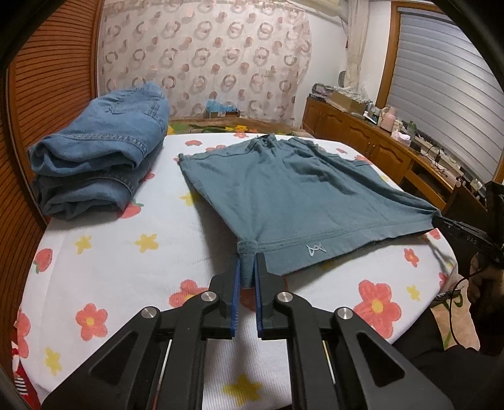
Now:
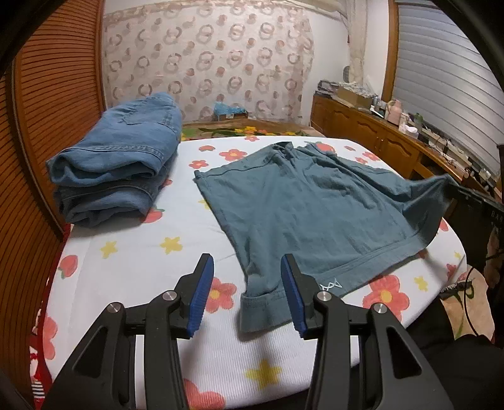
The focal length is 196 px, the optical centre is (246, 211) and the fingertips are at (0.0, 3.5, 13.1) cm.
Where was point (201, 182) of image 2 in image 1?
[183, 163]
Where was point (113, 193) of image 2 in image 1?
[91, 184]
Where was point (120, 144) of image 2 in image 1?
[101, 133]
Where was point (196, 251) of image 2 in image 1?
[172, 251]
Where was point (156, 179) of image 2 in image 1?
[137, 172]
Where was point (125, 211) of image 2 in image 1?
[102, 204]
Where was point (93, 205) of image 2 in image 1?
[70, 196]
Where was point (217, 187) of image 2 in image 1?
[198, 169]
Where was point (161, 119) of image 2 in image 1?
[147, 110]
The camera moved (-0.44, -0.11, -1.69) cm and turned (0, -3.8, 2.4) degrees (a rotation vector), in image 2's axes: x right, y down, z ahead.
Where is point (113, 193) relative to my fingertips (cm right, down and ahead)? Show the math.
Same point in image 1: (91, 184)
Lens distortion: too large to triangulate
Depth ~ 19.2 cm
Right of the camera ~ -15.7 cm
Down from the camera ~ -2.2 cm
From the fingertips = (right, down, depth) - fingertips = (-15.7, -2.2, 19.2) - (0.0, 3.5, 13.1) = (-15.7, -5.7, 6.1) cm
Between the fingers? no
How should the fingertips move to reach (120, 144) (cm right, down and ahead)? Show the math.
Same point in image 1: (101, 133)
Lens distortion: too large to triangulate
Depth ~ 19.8 cm
Right of the camera ~ -15.8 cm
Down from the camera ~ -8.4 cm
From the fingertips = (right, down, depth) - fingertips = (-15.8, -8.4, 19.8) - (0.0, 3.5, 13.1) = (-15.8, -11.9, 6.7) cm
Between the fingers? no
